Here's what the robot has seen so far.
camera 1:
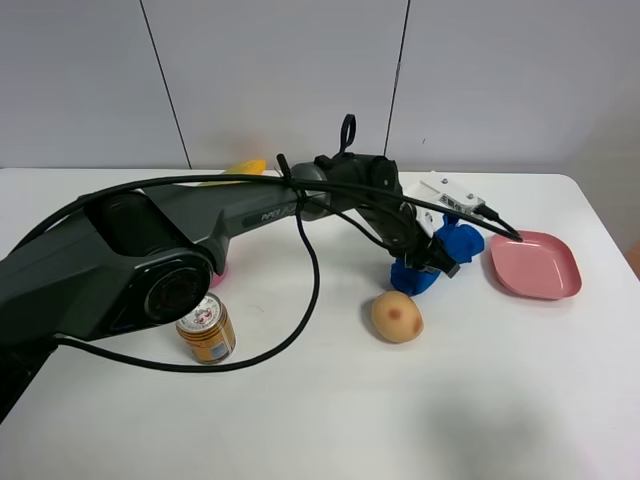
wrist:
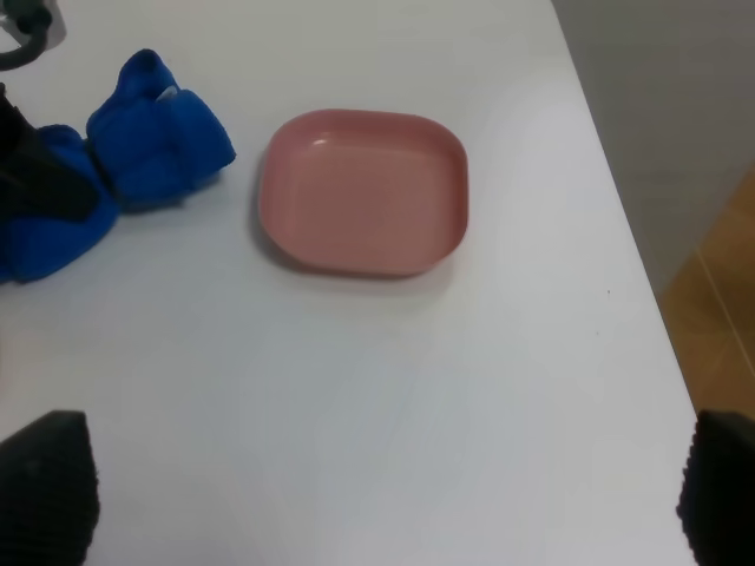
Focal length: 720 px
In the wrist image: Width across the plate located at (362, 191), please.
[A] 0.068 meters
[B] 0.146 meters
B
